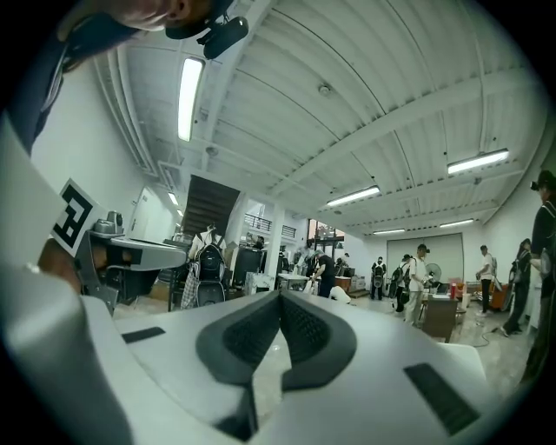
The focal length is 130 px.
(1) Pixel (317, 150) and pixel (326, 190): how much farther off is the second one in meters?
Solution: 1.17 meters
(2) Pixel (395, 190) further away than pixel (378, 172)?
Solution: Yes
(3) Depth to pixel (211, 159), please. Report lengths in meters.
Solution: 2.49 meters
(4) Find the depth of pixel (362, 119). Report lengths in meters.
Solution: 1.28 meters
